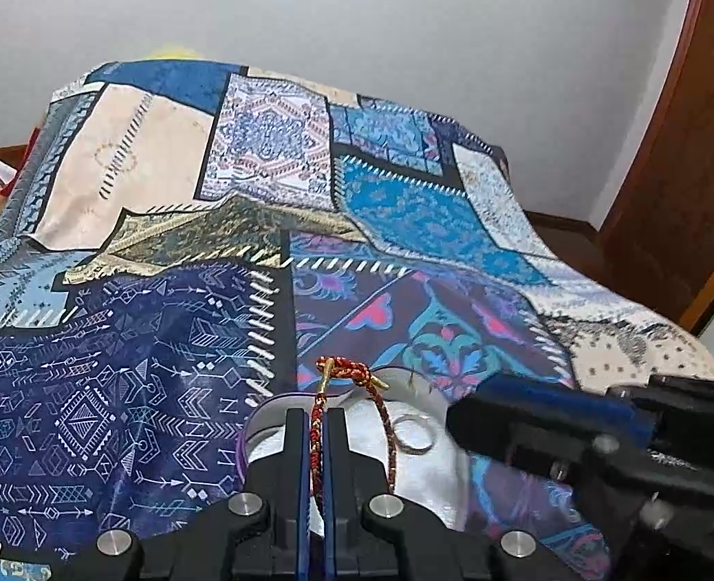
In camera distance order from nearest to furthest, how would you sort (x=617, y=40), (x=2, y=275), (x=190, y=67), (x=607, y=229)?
(x=2, y=275) → (x=190, y=67) → (x=617, y=40) → (x=607, y=229)

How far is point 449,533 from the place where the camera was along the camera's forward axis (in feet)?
0.235

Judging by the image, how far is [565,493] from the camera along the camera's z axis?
0.211 m

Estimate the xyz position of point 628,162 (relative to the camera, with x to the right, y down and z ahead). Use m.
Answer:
(1.421, -0.675, 1.799)

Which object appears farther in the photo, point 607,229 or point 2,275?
point 607,229

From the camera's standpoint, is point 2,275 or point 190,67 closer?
point 2,275

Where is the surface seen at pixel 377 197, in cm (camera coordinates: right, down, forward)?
(2.8, -12.5, 56.0)

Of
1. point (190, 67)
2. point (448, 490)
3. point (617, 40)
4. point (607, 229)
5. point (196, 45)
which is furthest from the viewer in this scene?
point (607, 229)

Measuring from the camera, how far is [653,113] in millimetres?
1599

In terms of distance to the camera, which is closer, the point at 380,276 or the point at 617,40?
the point at 380,276

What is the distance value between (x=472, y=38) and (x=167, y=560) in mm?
1642

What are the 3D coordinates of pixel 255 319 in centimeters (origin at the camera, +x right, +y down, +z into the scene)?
(-5.6, 1.6, 22.8)

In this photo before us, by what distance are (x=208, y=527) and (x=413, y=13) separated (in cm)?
151.5

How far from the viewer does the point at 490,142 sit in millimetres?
1624

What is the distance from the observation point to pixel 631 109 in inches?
65.71

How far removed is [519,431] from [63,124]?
549 mm

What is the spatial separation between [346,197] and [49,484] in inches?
18.32

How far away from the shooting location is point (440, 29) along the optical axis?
49.51 inches

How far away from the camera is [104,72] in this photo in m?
0.477

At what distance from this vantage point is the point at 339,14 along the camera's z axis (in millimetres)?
1146

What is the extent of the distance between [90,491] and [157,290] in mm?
118

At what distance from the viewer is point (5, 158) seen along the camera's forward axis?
0.590 meters

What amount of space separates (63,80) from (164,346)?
134.2 cm
